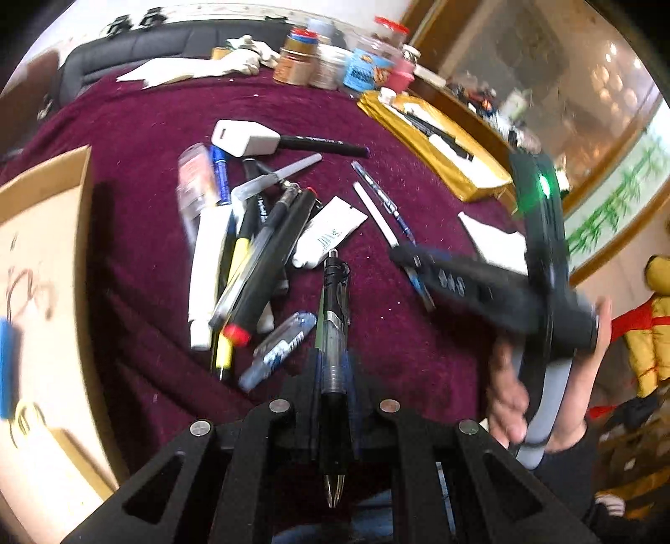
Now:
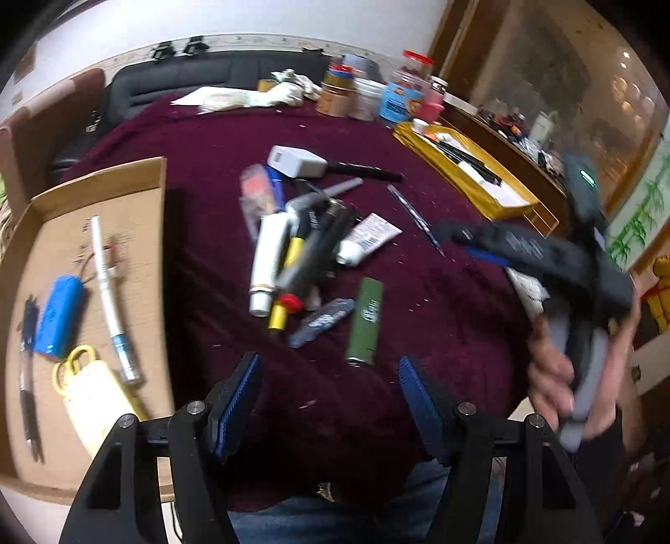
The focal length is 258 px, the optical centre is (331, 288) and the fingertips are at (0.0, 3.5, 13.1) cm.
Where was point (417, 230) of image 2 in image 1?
[385, 215]
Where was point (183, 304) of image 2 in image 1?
[114, 339]
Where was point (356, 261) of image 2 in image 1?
[315, 262]
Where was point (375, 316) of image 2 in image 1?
[339, 335]
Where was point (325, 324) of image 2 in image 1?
[280, 356]
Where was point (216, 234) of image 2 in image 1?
[148, 240]
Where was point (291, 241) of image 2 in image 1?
[236, 244]
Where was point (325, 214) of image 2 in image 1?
[276, 204]
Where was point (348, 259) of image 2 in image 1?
[305, 261]
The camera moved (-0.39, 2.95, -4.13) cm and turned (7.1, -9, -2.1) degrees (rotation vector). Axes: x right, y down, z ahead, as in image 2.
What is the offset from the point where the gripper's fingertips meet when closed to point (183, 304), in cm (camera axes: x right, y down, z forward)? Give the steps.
Match in image 1: (114, 339)
Lens distortion: too large to triangulate
Depth: about 16.4 cm
Right of the camera: about -10.7 cm
Down from the camera: about 1.1 cm
From the fingertips = (right, down, depth) - fingertips = (-10.7, 1.1, 16.4) - (0.0, 3.5, 13.1) = (-10.7, -2.4, 3.3) cm
Between the fingers? no
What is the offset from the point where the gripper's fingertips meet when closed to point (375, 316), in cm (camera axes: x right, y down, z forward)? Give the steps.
Match in image 1: (339, 335)
Lens distortion: small
Without the rotation = (339, 335) rotated by (-7.1, 9, 2.1) degrees = (379, 371)
Shift in y = 371 - 316 = 55 px
Pixels from centre = 371 - 288 = 83 px
Depth = (focal length * move down - pixels from centre * move ahead) / shift = (258 * 2.95 - 83 * (-4.13)) / 55 = (761.1 - (-342.79)) / 55 = 1103.89 / 55 = 20.1 cm
Right of the camera = (x - centre x) * depth / focal length = (375 - 331) * 20.1 / 258 = 3.4 cm
Down from the camera = (y - centre y) * depth / focal length = (316 - 288) * 20.1 / 258 = 2.2 cm
From the fingertips = (right, down, depth) - fingertips = (3.4, 2.2, 20.1) - (0.0, 3.5, 13.1) = (3.4, -1.3, 7.0) cm
Between the fingers? no
